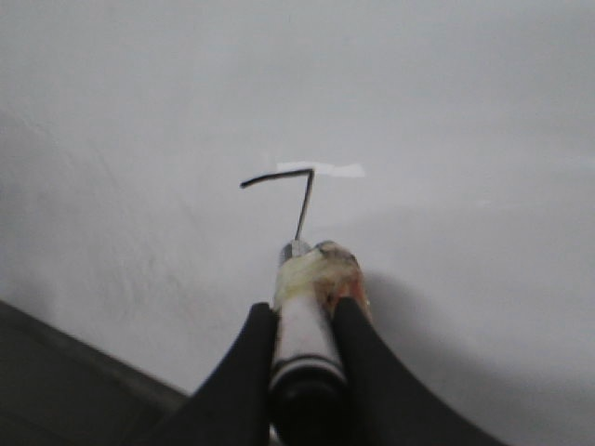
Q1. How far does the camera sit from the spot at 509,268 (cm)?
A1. The camera is 15 cm from the spot at 509,268.

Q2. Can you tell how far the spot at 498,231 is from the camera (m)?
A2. 0.15 m, roughly.

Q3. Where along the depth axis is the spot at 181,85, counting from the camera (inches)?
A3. It's roughly 9 in from the lens.

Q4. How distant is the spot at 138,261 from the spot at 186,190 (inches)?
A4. Looks like 3 in.

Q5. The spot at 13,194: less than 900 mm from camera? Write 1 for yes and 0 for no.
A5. 1

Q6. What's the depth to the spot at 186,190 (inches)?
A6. 10 in from the camera.

